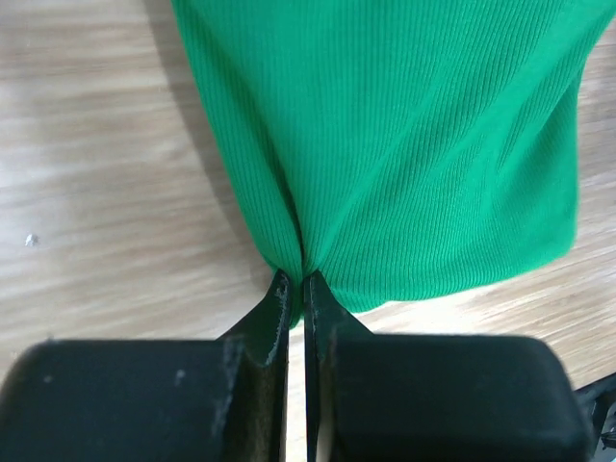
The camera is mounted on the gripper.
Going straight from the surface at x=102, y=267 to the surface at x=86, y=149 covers 40 millimetres.
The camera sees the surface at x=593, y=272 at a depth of 236 millimetres.
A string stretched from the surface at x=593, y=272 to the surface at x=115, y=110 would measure 275 millimetres.
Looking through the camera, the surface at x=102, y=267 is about 129 millimetres away.
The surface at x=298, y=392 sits 183 millimetres from the camera.
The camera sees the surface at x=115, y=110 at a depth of 114 millimetres.
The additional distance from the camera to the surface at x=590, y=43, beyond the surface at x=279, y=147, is 27 millimetres.
